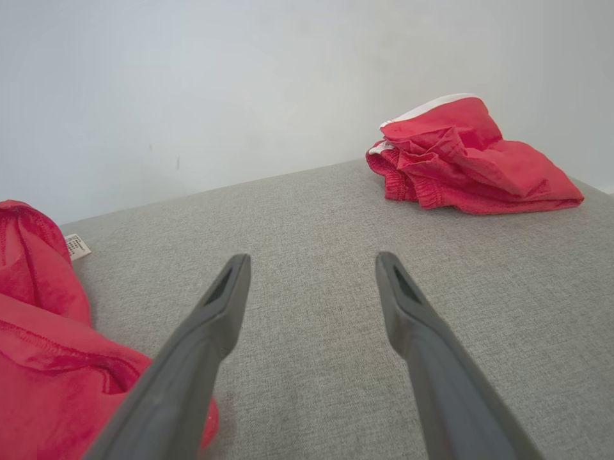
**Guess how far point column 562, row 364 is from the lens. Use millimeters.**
150 millimeters.

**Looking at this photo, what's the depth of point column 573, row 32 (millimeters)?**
Its depth is about 493 millimeters.

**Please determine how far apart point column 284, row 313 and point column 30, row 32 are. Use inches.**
21.1 inches or so.

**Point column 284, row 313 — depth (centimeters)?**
Roughly 20.4 centimeters.

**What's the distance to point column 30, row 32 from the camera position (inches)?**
Its depth is about 16.8 inches.

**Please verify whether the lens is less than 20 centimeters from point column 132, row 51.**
no

